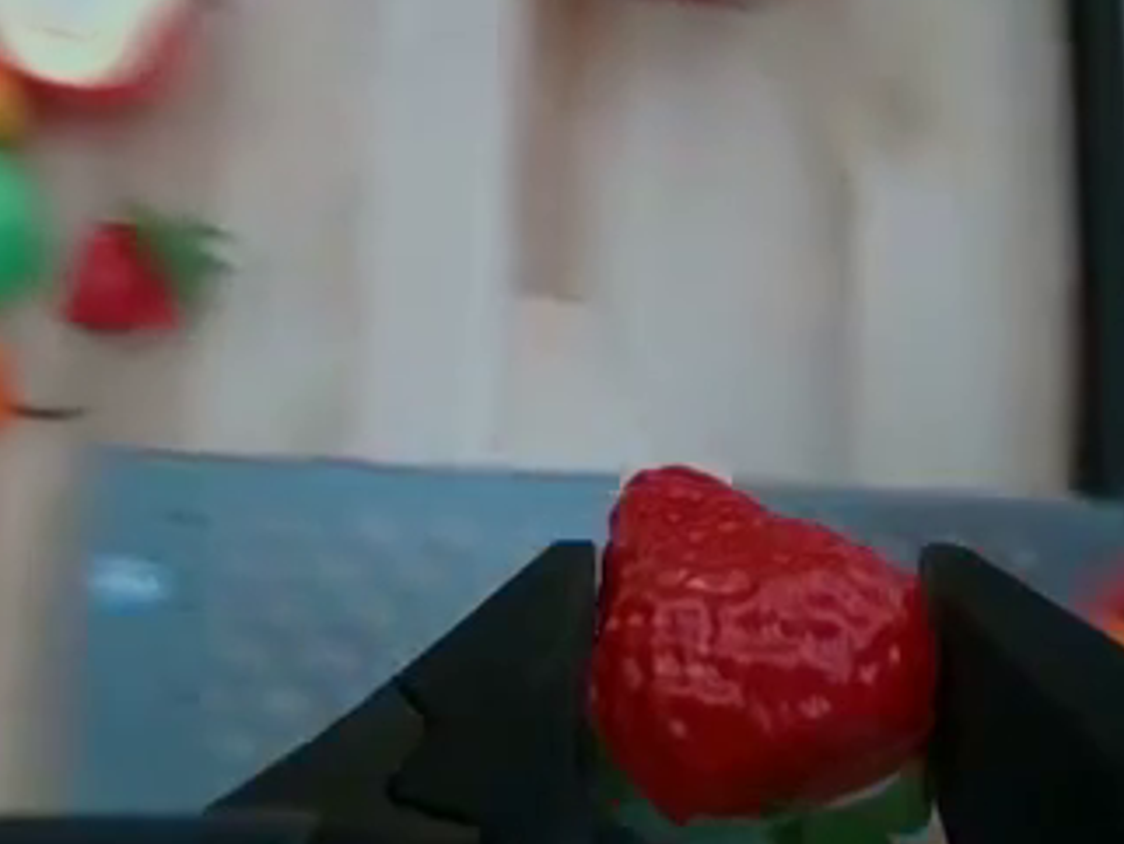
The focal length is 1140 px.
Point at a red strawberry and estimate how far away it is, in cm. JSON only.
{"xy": [761, 688], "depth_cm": 8.9}
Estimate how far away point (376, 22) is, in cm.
37.9
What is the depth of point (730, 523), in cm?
10.4
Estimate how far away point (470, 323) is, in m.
0.374
